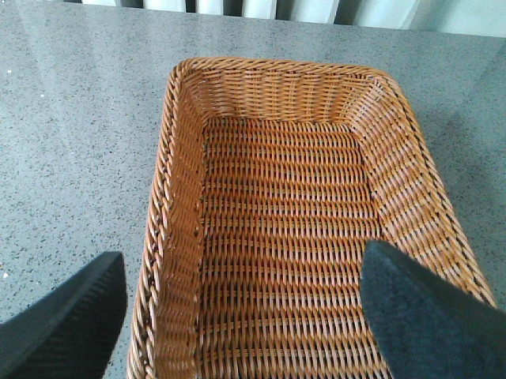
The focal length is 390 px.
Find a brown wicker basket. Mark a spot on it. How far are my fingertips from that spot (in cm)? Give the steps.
Where the fingertips would meet: pixel (251, 284), depth ≈ 11.6 cm
Brown wicker basket: pixel (292, 162), depth ≈ 40.3 cm
Ahead = object depth - fingertip depth = 40.3 - 11.6 = 28.7 cm
Right of the fingertips ≈ 4.2 cm
Down from the fingertips ≈ -4.5 cm
Distance = √(ahead² + right² + down²) = √(28.7² + 4.2² + (-4.5)²) = 29.4 cm
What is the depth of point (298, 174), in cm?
39.2
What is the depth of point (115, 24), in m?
0.540
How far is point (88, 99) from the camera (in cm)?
44.6
